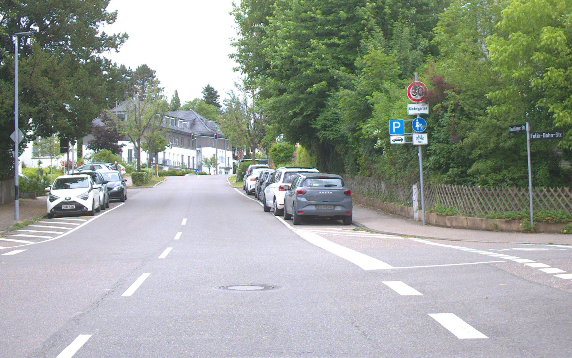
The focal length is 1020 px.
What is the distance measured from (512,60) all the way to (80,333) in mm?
17590

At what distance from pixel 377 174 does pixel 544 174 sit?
12626 mm

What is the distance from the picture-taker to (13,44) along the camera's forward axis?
134ft

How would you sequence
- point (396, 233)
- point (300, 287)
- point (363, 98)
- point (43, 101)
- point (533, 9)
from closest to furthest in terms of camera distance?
point (300, 287) → point (533, 9) → point (396, 233) → point (363, 98) → point (43, 101)

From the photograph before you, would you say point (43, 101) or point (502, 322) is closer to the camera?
point (502, 322)

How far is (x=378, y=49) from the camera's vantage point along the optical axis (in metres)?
38.1

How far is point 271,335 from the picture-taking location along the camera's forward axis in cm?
915

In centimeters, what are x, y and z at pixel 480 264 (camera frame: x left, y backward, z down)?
(-296, -1533, 133)

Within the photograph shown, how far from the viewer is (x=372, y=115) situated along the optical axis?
3737 cm

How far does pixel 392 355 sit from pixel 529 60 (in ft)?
60.2

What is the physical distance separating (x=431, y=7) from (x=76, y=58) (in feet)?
49.2

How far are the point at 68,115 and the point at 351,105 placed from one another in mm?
10839

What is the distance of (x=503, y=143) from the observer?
26793 millimetres

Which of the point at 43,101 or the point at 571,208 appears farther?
the point at 43,101

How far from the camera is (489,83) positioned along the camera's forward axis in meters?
28.6

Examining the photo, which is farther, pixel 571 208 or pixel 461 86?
pixel 461 86

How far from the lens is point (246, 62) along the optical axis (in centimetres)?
5058

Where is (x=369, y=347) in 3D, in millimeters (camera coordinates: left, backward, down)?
(-713, -8549, 1426)

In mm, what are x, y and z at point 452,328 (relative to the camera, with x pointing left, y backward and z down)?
(-1554, -9401, 1403)

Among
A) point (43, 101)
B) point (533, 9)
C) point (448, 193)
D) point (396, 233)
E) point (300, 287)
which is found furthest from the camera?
point (43, 101)

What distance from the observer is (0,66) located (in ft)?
130

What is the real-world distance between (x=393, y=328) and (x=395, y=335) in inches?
15.6

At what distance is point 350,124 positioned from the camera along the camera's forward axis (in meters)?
38.3
